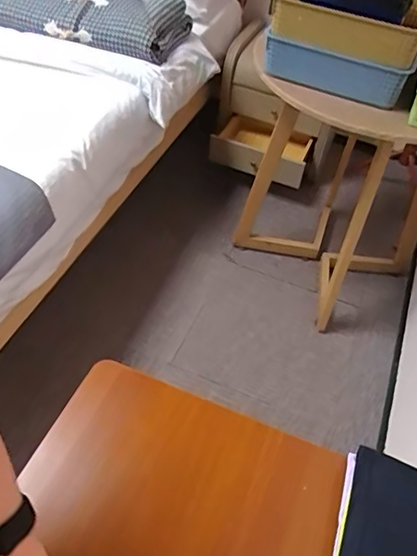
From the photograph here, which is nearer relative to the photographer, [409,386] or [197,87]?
[409,386]

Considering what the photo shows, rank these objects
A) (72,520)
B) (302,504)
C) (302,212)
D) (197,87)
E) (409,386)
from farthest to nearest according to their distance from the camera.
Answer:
1. (302,212)
2. (197,87)
3. (409,386)
4. (72,520)
5. (302,504)

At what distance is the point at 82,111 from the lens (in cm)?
162.4

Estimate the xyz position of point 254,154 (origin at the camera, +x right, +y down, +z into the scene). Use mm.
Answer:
(192, -512, 2079)

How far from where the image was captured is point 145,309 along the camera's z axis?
1897mm

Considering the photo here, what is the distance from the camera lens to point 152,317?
1781mm

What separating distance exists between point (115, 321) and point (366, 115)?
4.021 feet

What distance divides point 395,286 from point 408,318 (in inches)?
7.83

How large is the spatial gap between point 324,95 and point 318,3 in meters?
0.215

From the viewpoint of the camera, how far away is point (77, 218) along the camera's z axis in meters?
1.285

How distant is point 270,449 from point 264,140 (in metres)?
1.742

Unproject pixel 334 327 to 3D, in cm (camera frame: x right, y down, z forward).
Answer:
(45.1, 17.8, 179.0)

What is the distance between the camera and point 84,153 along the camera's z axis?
129.6 centimetres

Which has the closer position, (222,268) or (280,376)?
(280,376)

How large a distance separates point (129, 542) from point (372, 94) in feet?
3.577

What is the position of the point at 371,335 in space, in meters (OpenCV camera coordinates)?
(0.546, 0.193, 1.684)

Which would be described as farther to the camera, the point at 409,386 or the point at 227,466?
the point at 409,386

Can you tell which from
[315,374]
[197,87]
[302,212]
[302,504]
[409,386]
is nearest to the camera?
[302,504]

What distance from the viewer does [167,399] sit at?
66.1cm

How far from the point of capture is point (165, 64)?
162.6 cm

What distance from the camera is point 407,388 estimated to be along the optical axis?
172.3 centimetres

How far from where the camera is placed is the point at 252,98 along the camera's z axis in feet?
6.947

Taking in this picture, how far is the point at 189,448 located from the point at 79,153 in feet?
2.850
